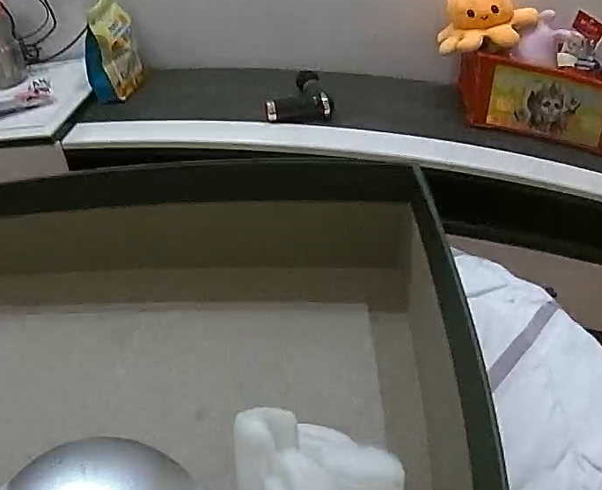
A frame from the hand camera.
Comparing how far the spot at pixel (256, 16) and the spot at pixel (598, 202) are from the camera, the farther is the spot at pixel (256, 16).
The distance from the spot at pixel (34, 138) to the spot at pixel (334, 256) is 93 centimetres.
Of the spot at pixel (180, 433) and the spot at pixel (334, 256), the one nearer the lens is the spot at pixel (180, 433).
